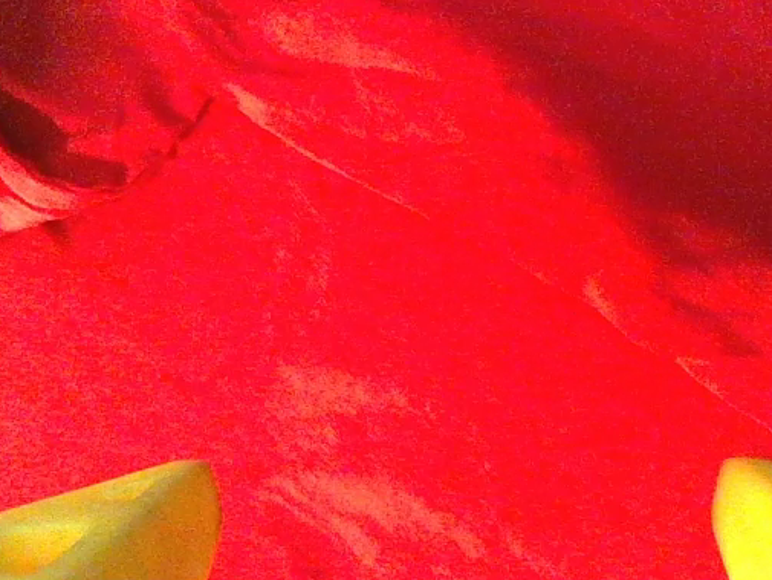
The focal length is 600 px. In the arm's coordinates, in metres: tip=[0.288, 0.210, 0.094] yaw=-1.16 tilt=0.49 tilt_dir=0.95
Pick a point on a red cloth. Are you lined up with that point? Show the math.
Red cloth: at (540, 216)
Going straight down, the gripper lands at: (538, 378)
Error right in the image ≈ 0.002 m
Error up in the image ≈ 0.045 m
Image right, in the arm's axes = (cos(yaw), sin(yaw)) = (cos(-1.16), sin(-1.16)) = (0.399, -0.917)
Image up, in the arm's axes = (-sin(yaw), cos(yaw)) = (0.917, 0.399)
Move = error right · image right + error up · image up = 0.002 · (0.399, -0.917) + 0.045 · (0.917, 0.399) = (0.042, 0.016) m
Goal = tip + move = (0.288, 0.210) + (0.042, 0.016) = (0.330, 0.226) m
Length of the move = √(0.042² + 0.016²) = 0.045 m
Lined up (within 0.02 m)? 0.045 ≥ 0.02, so no
